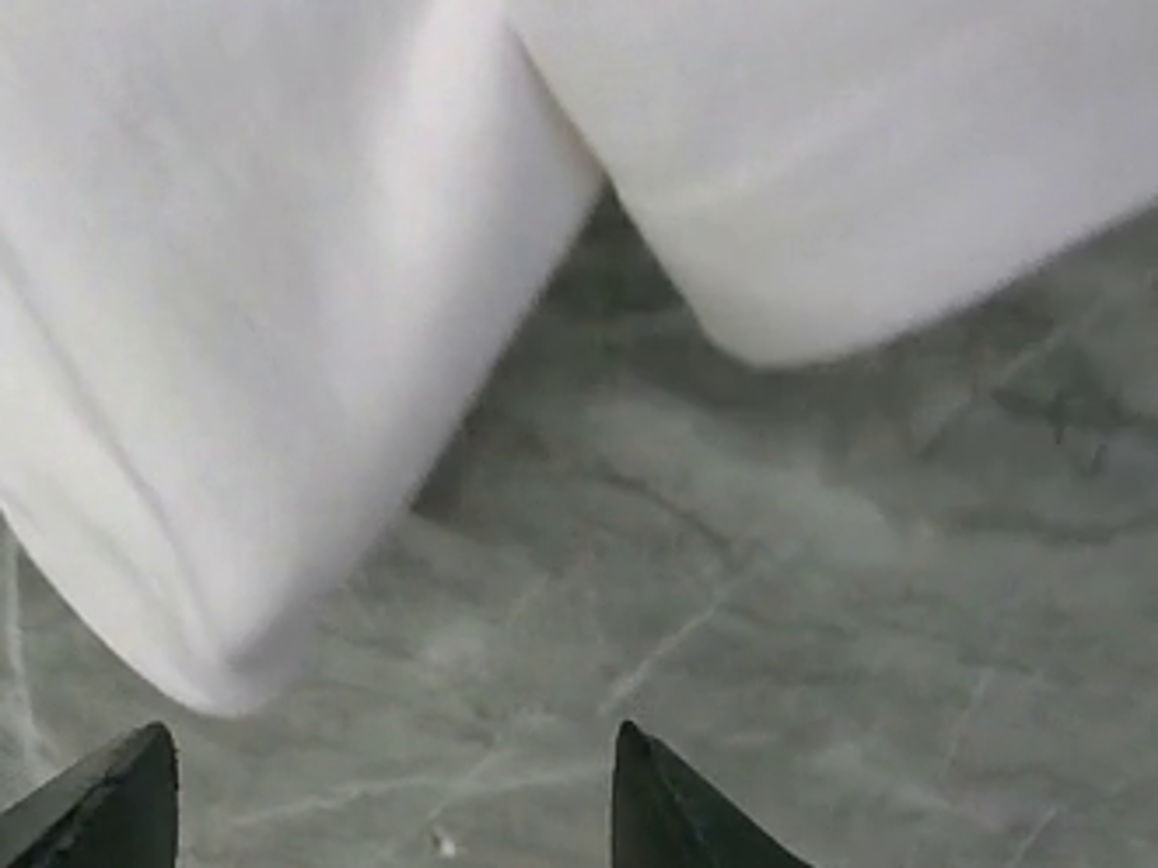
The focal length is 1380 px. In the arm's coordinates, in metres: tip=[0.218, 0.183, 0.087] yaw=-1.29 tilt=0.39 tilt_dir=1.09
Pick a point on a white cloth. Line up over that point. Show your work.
White cloth: pixel (211, 194)
Going straight down, the gripper lands at: (548, 442)
Error right in the picture ≈ -0.019 m
Error up in the picture ≈ 0.058 m
Picture right, in the arm's axes = (cos(yaw), sin(yaw)) = (cos(-1.29), sin(-1.29)) = (0.277, -0.961)
Picture up, in the arm's axes = (-sin(yaw), cos(yaw)) = (0.961, 0.277)
Move = error right · picture right + error up · picture up = -0.019 · (0.277, -0.961) + 0.058 · (0.961, 0.277) = (0.050, 0.034) m
Target = tip + move = (0.218, 0.183) + (0.050, 0.034) = (0.268, 0.217) m
Length of the move = √(0.050² + 0.034²) = 0.060 m
Already lined up (within 0.02 m)? 0.060 ≥ 0.02, so no
